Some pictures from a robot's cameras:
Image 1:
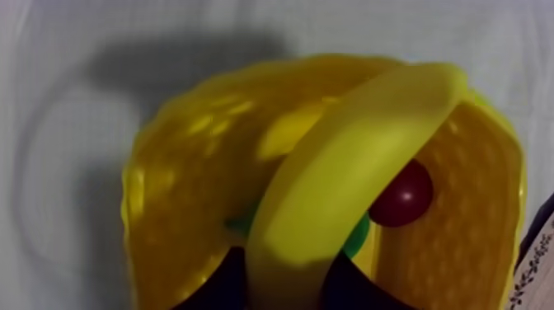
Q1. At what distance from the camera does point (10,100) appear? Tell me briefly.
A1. The distance from the camera to point (10,100) is 0.242 meters.

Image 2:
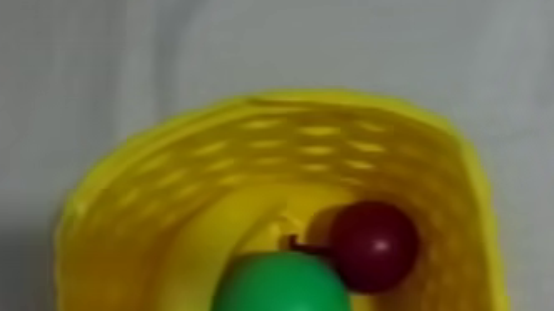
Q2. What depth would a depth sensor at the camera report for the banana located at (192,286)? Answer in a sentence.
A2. Looking through the camera, the banana located at (192,286) is about 0.323 meters away.

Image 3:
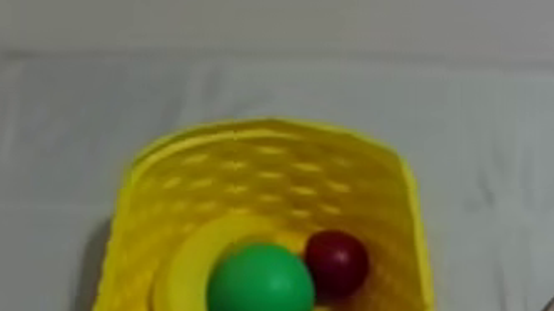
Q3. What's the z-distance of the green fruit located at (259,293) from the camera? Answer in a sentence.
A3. The depth at the green fruit located at (259,293) is 0.399 meters.

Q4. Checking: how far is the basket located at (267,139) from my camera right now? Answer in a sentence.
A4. Looking through the camera, the basket located at (267,139) is about 0.450 meters away.

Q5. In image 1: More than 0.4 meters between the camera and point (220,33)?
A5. No.

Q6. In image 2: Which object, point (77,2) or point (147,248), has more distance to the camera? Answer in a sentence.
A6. Measured from the camera, the farther of point (77,2) and point (147,248) is point (77,2).

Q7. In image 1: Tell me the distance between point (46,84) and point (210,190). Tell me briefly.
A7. The estimated distance from point (210,190) to point (46,84) is 0.207 meters.

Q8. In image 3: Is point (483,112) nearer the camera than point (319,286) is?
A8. No.

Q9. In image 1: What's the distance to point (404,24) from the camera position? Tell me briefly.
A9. The distance between the lens and point (404,24) is 0.227 meters.

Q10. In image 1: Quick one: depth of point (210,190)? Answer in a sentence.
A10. The estimated depth of point (210,190) from the camera is 0.189 meters.

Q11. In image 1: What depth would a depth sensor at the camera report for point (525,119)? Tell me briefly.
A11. Point (525,119) has a depth from the camera of 0.222 meters.

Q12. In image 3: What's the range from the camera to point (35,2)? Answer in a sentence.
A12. The estimated depth of point (35,2) from the camera is 0.645 meters.

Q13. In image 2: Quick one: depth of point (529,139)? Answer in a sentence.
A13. Relative to the camera, point (529,139) sits at a depth of 0.378 meters.

